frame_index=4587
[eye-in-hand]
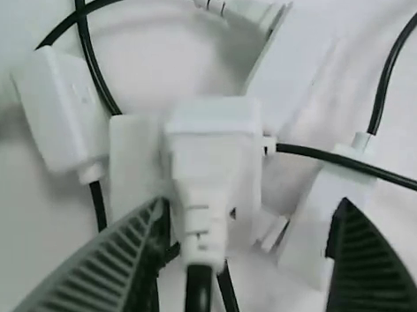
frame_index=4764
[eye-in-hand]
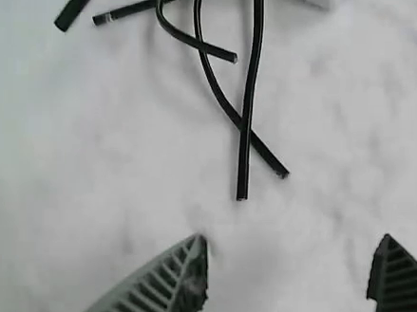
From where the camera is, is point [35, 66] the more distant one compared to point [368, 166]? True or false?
true
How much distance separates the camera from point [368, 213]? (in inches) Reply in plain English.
About 6.8 inches.
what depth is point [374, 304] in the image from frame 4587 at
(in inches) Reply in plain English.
The camera is 3.4 inches from point [374, 304] in the image from frame 4587.
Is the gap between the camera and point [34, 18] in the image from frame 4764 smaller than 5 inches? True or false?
false
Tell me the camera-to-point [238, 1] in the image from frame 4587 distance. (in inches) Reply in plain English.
That's 6.5 inches.
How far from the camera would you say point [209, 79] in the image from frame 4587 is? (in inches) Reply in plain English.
Roughly 6.9 inches from the viewpoint.
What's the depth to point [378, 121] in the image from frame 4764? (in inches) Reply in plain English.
I'd estimate 7.4 inches.
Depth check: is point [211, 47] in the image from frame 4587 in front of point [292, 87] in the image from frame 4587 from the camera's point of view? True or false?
false
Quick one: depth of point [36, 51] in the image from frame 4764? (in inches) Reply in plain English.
Roughly 8.5 inches from the viewpoint.
